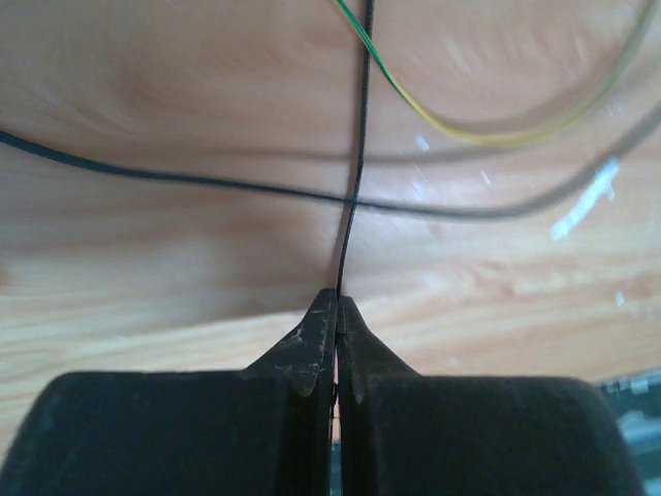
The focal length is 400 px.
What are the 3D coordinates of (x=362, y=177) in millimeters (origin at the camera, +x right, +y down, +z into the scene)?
(8, -24, 131)

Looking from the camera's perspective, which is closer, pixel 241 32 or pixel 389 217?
pixel 241 32

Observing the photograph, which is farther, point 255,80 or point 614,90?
point 614,90

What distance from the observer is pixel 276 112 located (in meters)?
0.116

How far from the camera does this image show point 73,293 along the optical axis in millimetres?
131

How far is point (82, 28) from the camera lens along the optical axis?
9.7 cm

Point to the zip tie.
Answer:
(362, 143)

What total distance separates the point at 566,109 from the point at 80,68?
14.6 cm

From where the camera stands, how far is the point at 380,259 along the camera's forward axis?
14.8 cm

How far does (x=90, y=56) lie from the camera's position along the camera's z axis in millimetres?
100

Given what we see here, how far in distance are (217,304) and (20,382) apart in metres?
0.077

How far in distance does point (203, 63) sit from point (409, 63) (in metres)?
0.057

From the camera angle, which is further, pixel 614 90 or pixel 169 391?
pixel 614 90

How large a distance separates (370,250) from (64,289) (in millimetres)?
102

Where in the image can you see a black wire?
(186, 178)

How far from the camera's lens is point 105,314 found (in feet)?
0.448

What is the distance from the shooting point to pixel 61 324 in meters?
0.135

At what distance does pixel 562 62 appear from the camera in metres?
0.125

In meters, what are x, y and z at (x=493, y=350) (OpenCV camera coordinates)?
(0.072, 0.046, 0.186)

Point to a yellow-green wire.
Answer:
[454,129]
